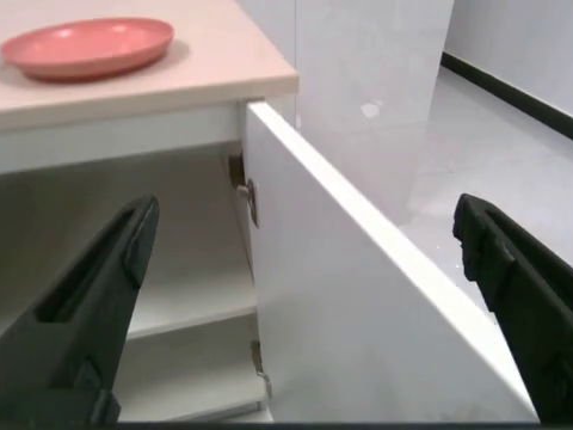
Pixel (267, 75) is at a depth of 13.4 inches.
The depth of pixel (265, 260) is 17.3 inches.
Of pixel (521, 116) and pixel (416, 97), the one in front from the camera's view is pixel (416, 97).
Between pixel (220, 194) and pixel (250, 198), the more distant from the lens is pixel (220, 194).
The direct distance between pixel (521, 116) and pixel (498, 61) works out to 12.5 inches.
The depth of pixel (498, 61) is 72.8 inches.
